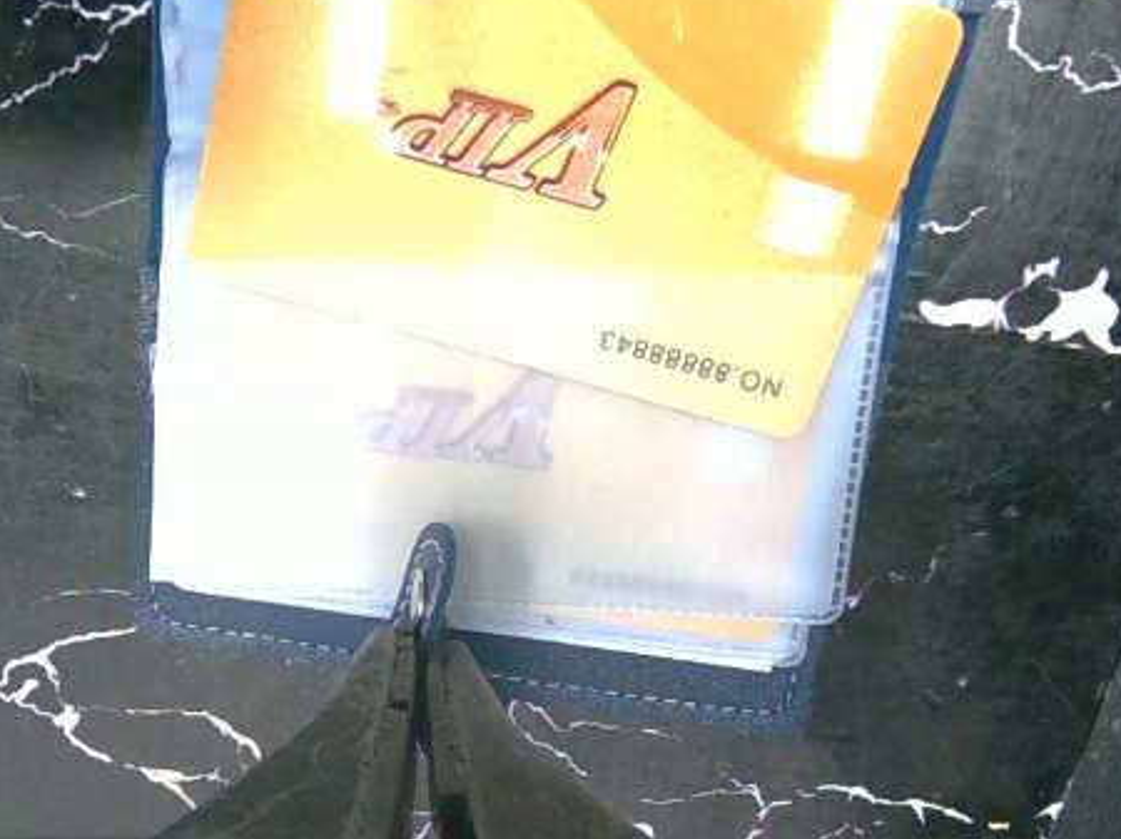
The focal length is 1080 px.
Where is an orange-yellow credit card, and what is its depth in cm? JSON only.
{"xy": [566, 125], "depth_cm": 13.2}
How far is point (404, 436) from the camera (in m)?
0.15
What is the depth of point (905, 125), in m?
0.13
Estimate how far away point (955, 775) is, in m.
0.17
